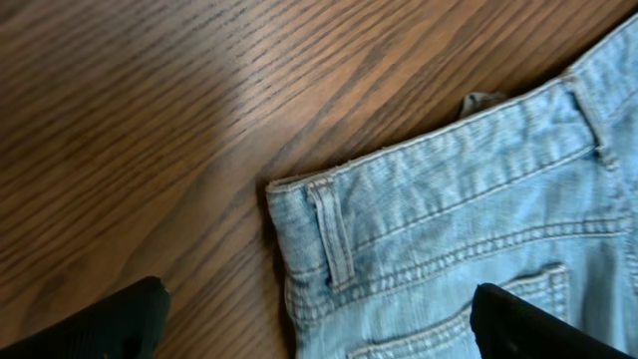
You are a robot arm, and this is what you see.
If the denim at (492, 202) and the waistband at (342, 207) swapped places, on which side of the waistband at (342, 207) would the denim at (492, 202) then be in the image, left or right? left
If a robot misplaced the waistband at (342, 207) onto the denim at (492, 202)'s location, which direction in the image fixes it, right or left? left
